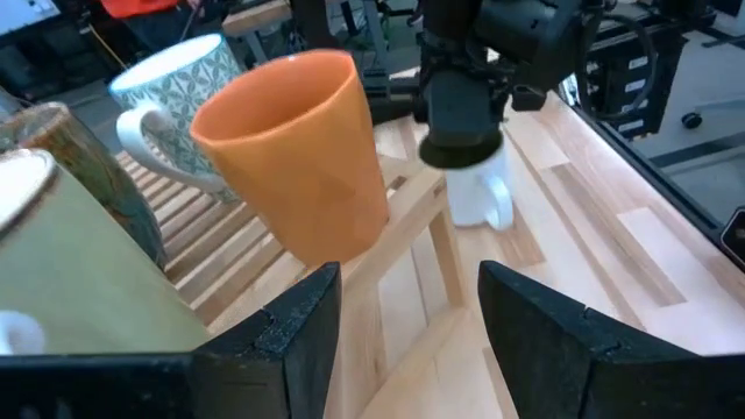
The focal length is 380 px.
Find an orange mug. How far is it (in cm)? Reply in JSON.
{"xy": [283, 135], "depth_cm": 15.9}
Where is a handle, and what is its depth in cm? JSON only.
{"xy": [501, 215], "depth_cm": 40.9}
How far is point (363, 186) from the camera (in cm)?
20.5
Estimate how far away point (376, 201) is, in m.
0.222
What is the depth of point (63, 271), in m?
0.125
